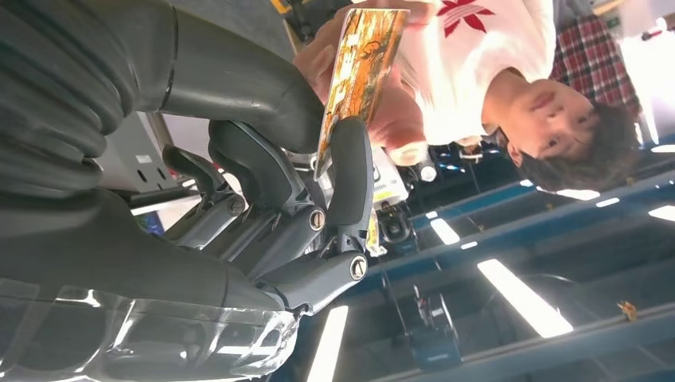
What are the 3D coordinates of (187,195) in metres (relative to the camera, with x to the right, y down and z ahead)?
(-0.521, 0.000, 1.196)

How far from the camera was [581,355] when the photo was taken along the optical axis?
1913 millimetres

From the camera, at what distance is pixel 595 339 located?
1.907m

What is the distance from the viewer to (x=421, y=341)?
186.7 centimetres

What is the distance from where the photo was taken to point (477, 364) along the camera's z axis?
1949 millimetres

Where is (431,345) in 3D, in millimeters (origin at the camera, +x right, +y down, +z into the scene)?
(512, 813, 1845)

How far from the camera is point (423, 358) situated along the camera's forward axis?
1.834 metres

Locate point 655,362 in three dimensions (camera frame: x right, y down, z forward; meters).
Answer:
(1.805, 0.946, 1.928)

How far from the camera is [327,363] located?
2.625 meters

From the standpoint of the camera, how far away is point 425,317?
1932 millimetres

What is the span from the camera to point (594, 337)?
6.261 feet

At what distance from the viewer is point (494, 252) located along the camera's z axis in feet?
12.088
